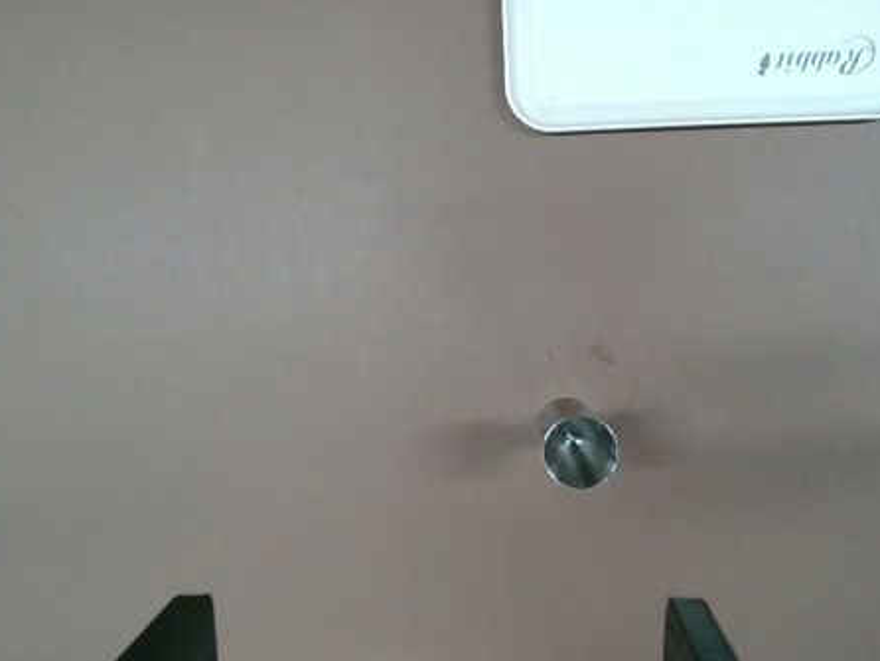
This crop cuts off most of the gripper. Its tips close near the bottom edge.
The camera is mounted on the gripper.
remaining fingertip advance to the jigger near [575, 450]: 0.318 m
gripper lateral delta to the jigger near [575, 450]: right 0.065 m
